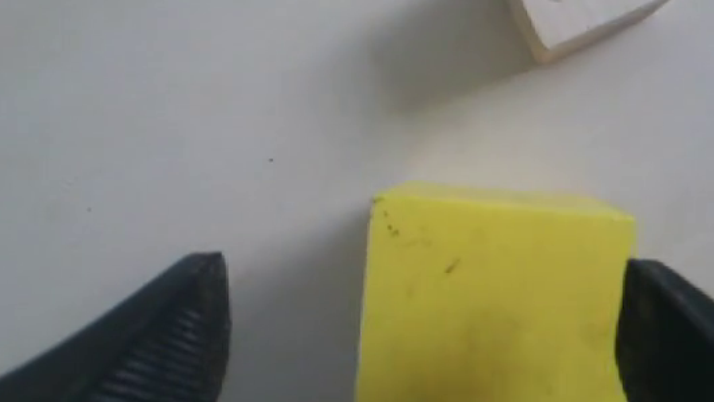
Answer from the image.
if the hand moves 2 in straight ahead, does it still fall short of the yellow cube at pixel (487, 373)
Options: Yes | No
No
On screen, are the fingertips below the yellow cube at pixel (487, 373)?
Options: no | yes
no
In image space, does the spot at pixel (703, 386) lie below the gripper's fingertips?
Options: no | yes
yes
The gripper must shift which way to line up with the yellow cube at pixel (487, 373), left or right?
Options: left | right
right
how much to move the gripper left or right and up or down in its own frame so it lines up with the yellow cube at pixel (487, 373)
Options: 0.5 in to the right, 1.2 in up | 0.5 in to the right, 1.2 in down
0.5 in to the right, 1.2 in down
